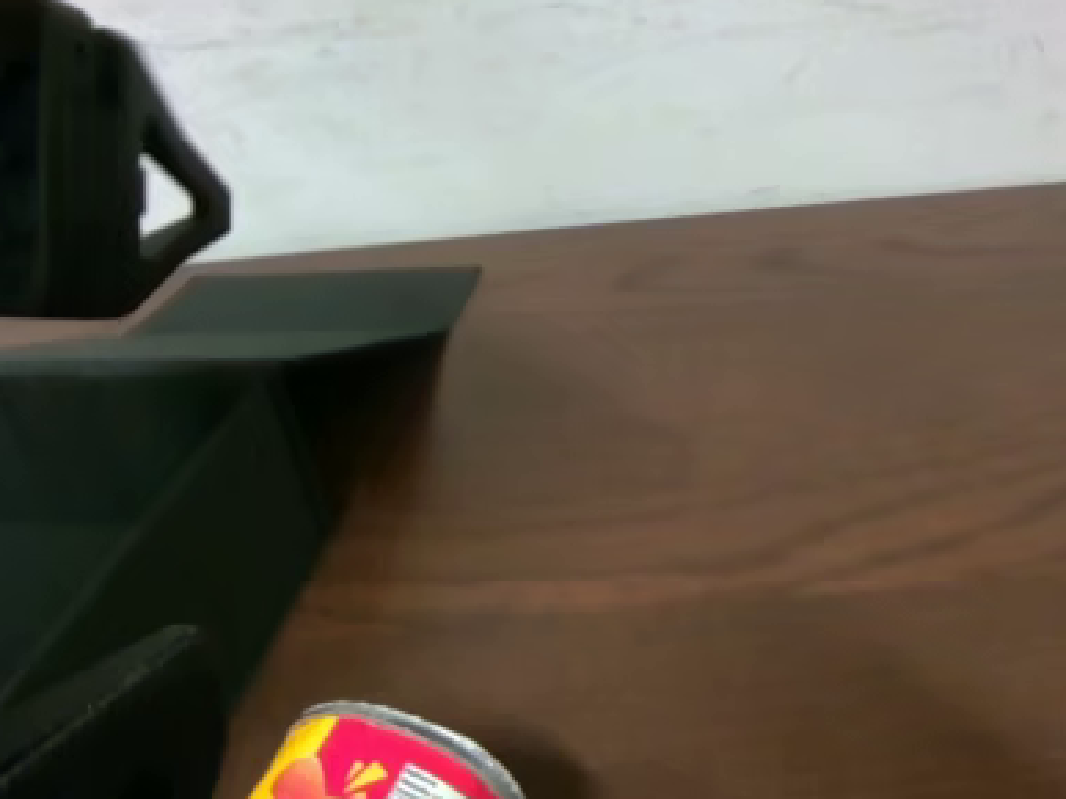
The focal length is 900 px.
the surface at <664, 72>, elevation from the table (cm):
9.4
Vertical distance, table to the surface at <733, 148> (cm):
4.0
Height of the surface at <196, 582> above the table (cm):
3.8
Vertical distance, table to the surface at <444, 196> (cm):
2.6
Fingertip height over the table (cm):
16.1
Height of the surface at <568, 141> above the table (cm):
5.5
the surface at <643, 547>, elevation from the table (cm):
0.0
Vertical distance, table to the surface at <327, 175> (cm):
4.8
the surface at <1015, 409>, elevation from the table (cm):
0.0
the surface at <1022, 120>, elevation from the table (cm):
4.1
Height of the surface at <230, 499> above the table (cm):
4.8
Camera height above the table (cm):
24.1
